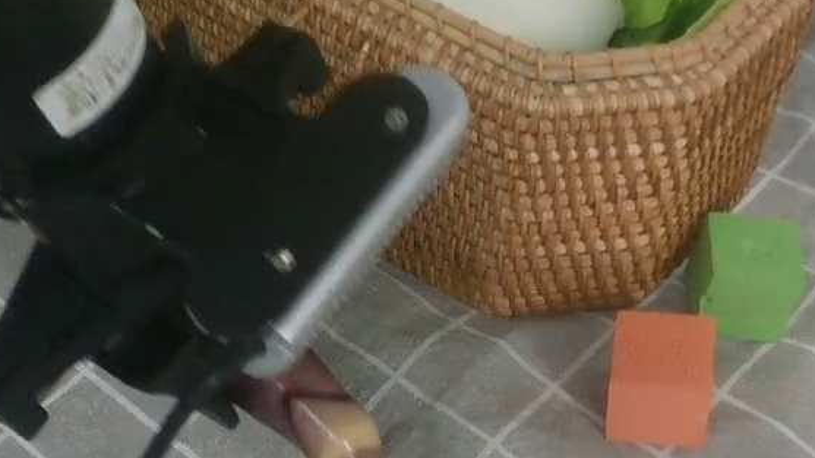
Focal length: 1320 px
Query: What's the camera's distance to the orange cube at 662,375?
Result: The orange cube at 662,375 appears at a camera distance of 481 mm.
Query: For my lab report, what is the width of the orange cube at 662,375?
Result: Side to side, the width of the orange cube at 662,375 is about 36 mm.
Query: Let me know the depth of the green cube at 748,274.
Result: In this image, the depth of the green cube at 748,274 is roughly 508 mm.
